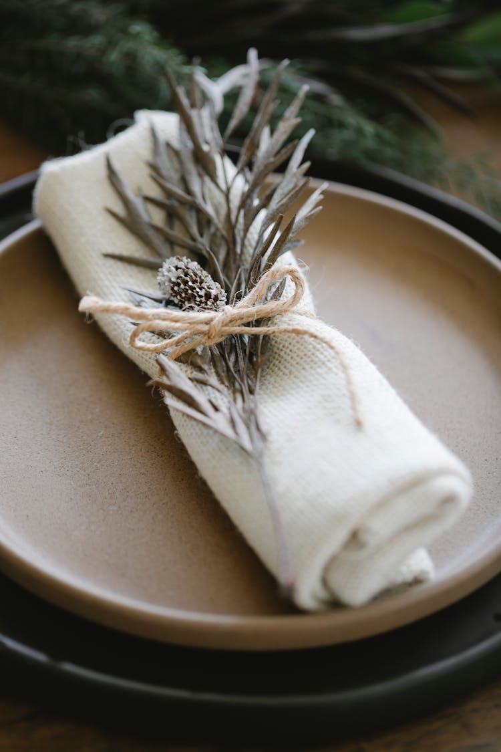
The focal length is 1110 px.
the small pine cone real-world length: 0.026 metres
width of the dried plant sprig in scene: 0.070 metres
nearest pick (the dried plant sprig, the rolled white napkin): the rolled white napkin
range to the natural jute twine: 0.359 metres
the rolled white napkin real width: 0.061 metres
true width of the small pine cone: 0.015 metres
